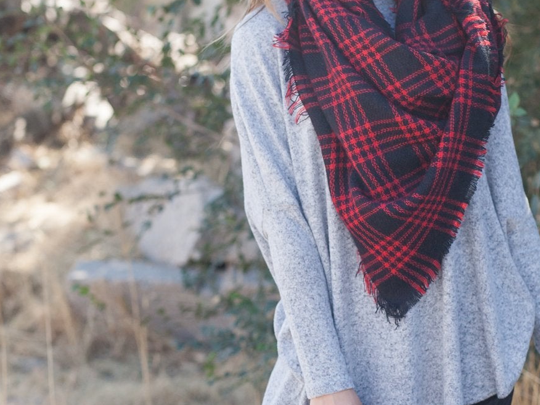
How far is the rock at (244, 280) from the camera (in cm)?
457.0
